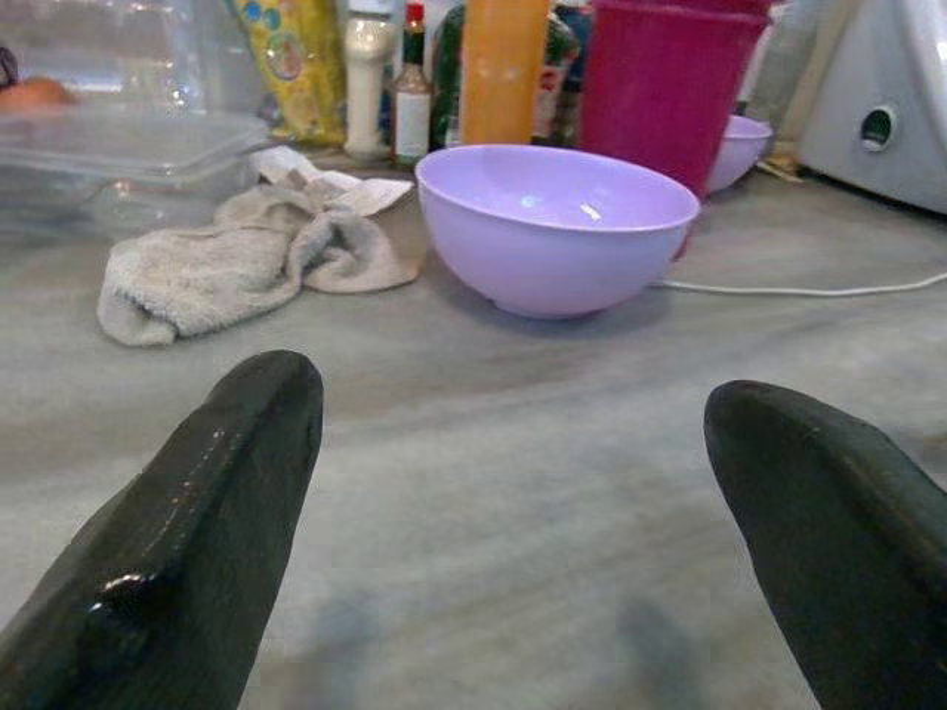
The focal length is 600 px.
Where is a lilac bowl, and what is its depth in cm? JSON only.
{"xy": [557, 232], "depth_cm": 24.4}
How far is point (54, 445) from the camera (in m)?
0.196
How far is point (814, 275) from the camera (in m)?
0.397
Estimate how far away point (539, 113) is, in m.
0.493
